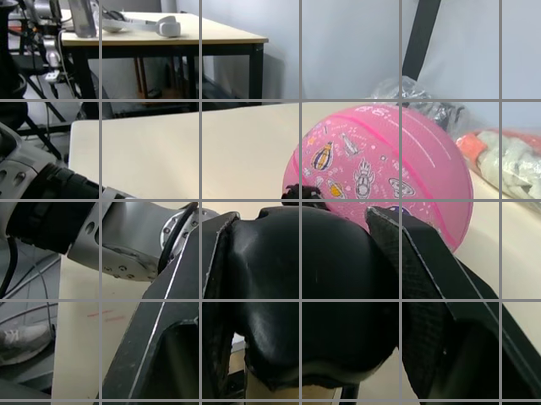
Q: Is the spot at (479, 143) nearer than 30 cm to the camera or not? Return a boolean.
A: False
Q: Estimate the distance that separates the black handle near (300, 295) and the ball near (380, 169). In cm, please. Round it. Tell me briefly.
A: Straight line: 20 cm.
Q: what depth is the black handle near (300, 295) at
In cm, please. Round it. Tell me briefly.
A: Approximately 7 cm.
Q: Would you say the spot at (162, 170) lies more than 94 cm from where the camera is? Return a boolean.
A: False
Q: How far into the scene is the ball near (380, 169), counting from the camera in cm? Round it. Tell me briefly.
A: 25 cm from the camera.
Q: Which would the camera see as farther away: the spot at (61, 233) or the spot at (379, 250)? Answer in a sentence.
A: That would be the spot at (61, 233).
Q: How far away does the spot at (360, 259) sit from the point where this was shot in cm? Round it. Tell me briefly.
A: 8 cm, roughly.
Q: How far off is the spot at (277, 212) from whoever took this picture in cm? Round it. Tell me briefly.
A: Depth: 9 cm.
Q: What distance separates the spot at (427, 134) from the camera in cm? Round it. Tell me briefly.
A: About 27 cm from the camera.
